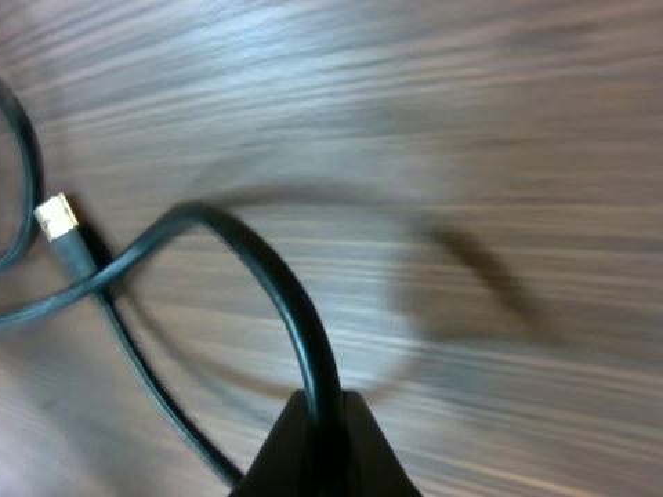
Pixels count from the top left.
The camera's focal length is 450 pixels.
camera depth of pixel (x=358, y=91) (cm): 9
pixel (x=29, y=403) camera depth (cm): 26
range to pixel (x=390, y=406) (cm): 12
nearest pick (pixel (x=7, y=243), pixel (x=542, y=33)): pixel (x=542, y=33)
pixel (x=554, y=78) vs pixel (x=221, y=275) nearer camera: pixel (x=554, y=78)
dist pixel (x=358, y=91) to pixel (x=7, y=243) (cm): 17
